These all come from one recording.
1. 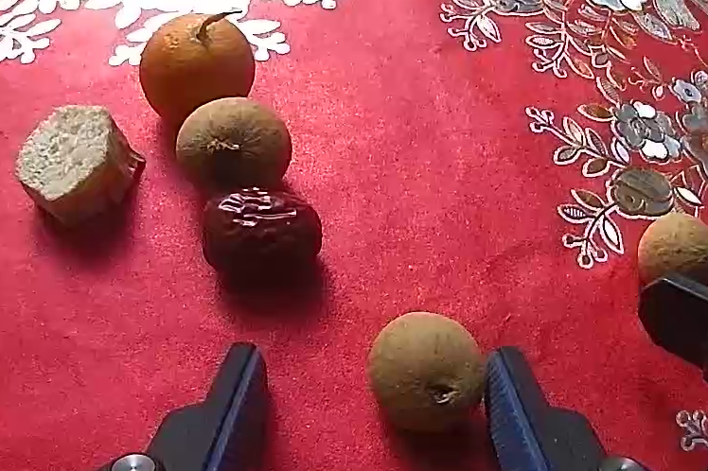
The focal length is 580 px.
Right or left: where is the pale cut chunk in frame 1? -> left
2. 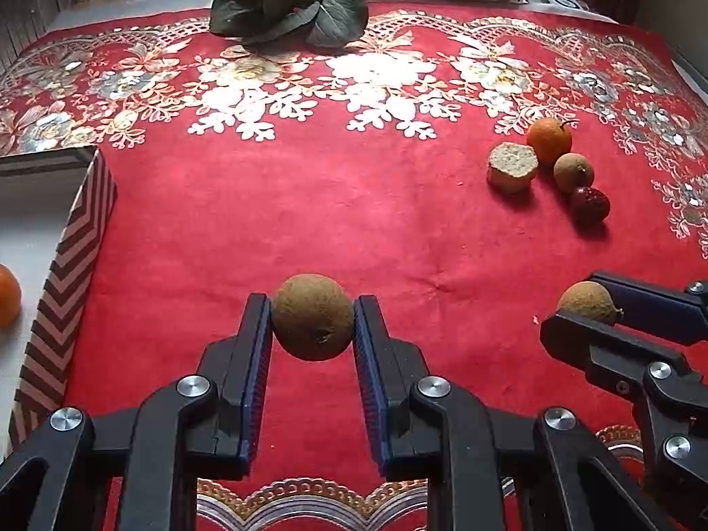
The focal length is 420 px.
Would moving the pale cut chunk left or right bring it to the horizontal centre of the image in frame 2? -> left
